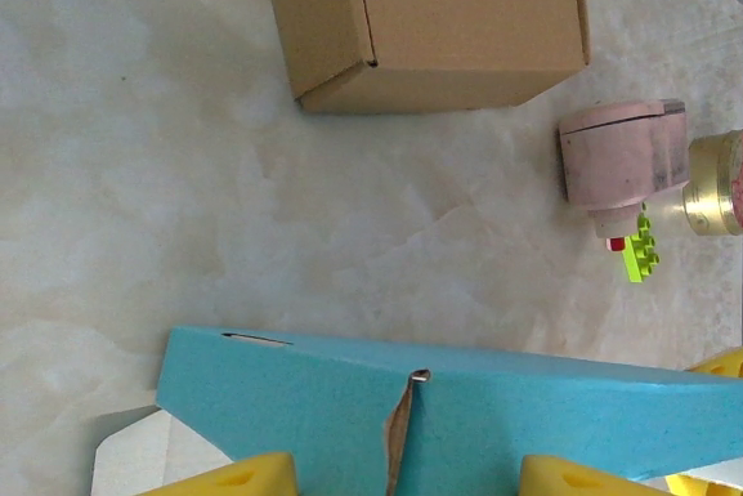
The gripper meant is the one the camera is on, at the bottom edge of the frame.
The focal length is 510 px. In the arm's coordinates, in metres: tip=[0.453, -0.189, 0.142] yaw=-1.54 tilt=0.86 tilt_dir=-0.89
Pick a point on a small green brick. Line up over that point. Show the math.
Small green brick: pixel (640, 251)
Going straight down, the gripper lands at: (407, 479)
Error right in the image ≈ 0.334 m
Error up in the image ≈ 0.074 m
Image right, in the arm's axes = (cos(yaw), sin(yaw)) = (cos(-1.54), sin(-1.54)) = (0.031, -1.000)
Image up, in the arm's axes = (-sin(yaw), cos(yaw)) = (1.000, 0.031)
Move = error right × image right + error up × image up = 0.334 × (0.031, -1.000) + 0.074 × (1.000, 0.031) = (0.084, -0.332) m
Target = tip + move = (0.453, -0.189) + (0.084, -0.332) = (0.537, -0.521) m
Length of the move = √(0.084² + (-0.332)²) = 0.342 m
Already lined up (within 0.02 m)? 0.342 ≥ 0.02, so no
